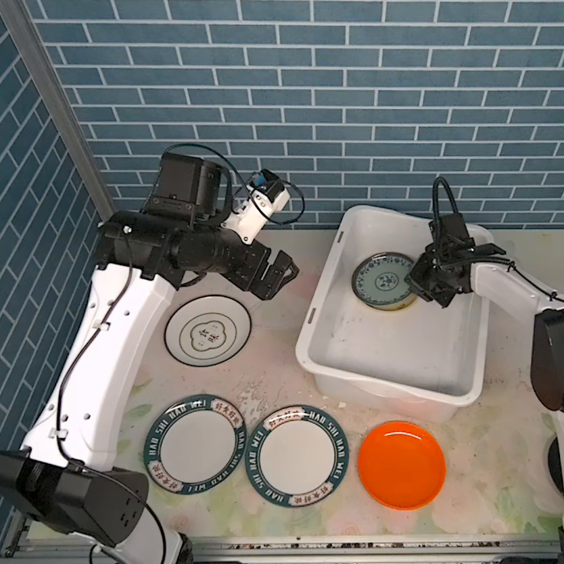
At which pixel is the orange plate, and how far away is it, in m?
(401, 463), 0.870 m
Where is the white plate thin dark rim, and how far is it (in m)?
(209, 329), 1.048 m
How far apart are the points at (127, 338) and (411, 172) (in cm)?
82.5
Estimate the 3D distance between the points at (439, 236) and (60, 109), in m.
0.782
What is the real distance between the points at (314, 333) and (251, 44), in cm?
53.9
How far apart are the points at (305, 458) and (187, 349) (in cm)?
33.9
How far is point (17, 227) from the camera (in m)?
0.873
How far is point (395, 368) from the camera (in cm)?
99.9
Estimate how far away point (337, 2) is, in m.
0.857
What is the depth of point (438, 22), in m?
0.883
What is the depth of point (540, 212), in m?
1.232
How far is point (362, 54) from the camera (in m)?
0.924
